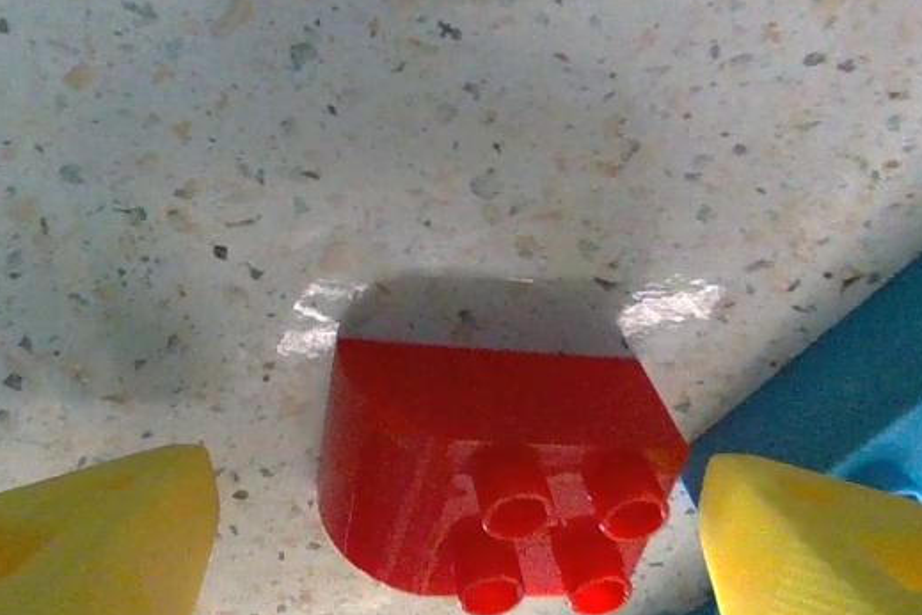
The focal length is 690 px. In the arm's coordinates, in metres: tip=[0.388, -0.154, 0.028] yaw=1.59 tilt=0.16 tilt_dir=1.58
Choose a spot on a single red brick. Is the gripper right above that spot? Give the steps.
Single red brick: at (484, 475)
Going straight down, the gripper lands at: (457, 487)
Error right in the image ≈ 0.003 m
Error up in the image ≈ 0.004 m
Image right, in the arm's axes = (cos(yaw), sin(yaw)) = (cos(1.59), sin(1.59)) = (-0.019, 1.000)
Image up, in the arm's axes = (-sin(yaw), cos(yaw)) = (-1.000, -0.019)
Move = error right × image right + error up × image up = 0.003 × (-0.019, 1.000) + 0.004 × (-1.000, -0.019) = (-0.004, 0.003) m
Goal = tip + move = (0.388, -0.154) + (-0.004, 0.003) = (0.384, -0.151) m
Distance to move = √((-0.004)² + 0.003²) = 0.005 m
Lined up (within 0.02 m)? 0.005 < 0.02, so yes
